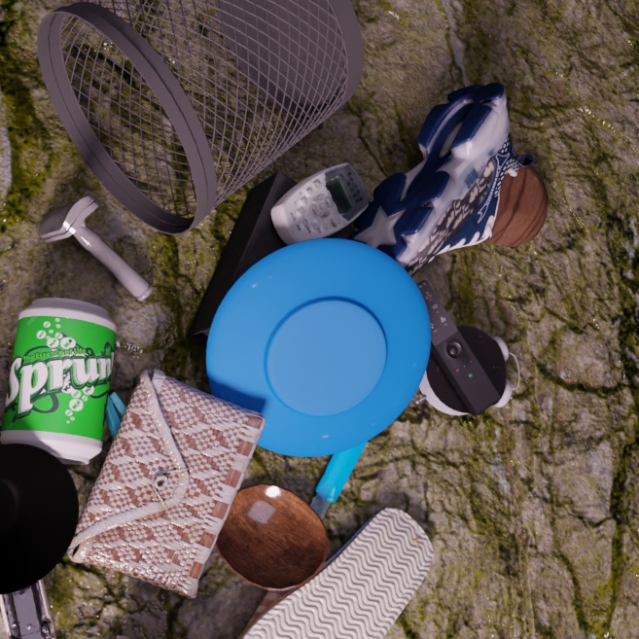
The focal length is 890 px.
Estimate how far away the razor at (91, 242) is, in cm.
85.6
